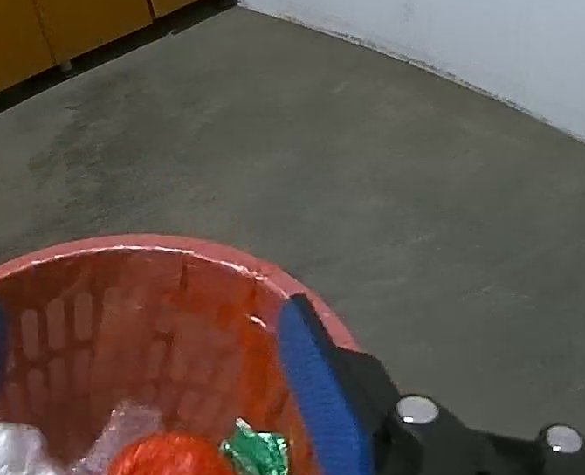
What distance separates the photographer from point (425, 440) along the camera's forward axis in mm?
82

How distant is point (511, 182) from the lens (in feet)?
3.447

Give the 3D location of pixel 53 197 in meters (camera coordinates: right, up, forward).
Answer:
(-0.558, 0.089, 1.171)

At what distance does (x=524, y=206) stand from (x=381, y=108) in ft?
1.519

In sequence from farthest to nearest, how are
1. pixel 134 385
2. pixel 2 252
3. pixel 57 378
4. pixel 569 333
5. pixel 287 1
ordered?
1. pixel 287 1
2. pixel 2 252
3. pixel 569 333
4. pixel 134 385
5. pixel 57 378

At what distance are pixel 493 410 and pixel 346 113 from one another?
81.4 centimetres

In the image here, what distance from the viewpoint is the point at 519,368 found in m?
0.756

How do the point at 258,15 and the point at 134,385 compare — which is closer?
the point at 134,385

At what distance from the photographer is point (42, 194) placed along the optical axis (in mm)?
1187

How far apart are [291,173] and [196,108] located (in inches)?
15.91

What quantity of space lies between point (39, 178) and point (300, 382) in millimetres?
1295

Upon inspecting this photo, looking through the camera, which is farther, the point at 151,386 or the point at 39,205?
the point at 39,205

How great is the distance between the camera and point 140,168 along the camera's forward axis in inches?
48.03

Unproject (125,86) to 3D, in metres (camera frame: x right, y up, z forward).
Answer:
(-0.502, 0.464, 1.534)

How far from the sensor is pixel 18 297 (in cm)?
30.1

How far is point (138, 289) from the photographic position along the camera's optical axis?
32.2cm

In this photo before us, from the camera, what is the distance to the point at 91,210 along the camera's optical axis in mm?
1128

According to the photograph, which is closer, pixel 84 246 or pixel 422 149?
pixel 84 246

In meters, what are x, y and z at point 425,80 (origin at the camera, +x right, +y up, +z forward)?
(0.372, 0.400, 1.369)

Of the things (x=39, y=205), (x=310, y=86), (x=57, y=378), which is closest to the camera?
(x=57, y=378)

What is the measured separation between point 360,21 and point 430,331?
1013 mm

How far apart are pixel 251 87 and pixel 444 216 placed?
694mm

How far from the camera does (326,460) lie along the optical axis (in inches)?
3.87
